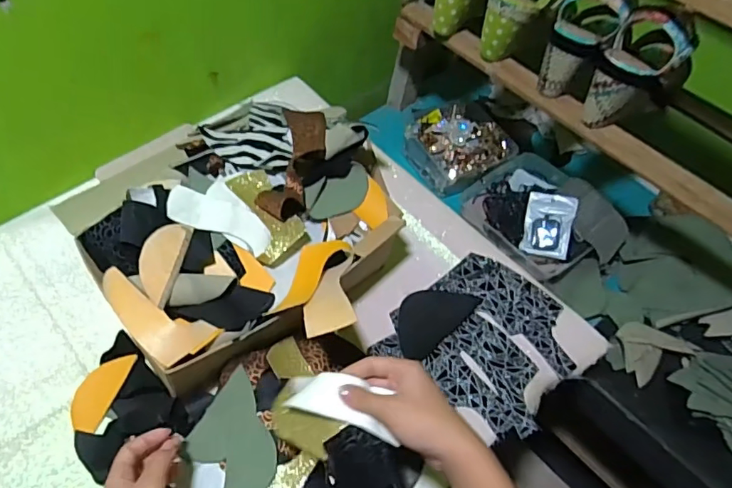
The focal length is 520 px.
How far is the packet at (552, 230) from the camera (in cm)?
81.1
